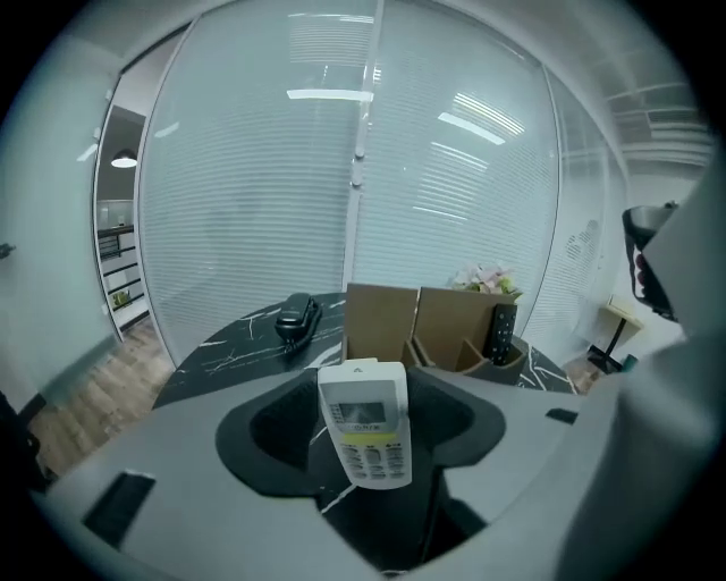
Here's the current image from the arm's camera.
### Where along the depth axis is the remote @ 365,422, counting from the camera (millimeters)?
72 millimeters

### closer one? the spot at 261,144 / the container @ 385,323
the container @ 385,323

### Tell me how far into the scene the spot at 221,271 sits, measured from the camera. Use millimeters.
590 millimeters

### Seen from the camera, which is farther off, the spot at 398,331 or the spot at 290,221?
the spot at 290,221

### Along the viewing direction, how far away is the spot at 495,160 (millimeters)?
513 millimeters

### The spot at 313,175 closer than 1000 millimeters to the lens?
yes

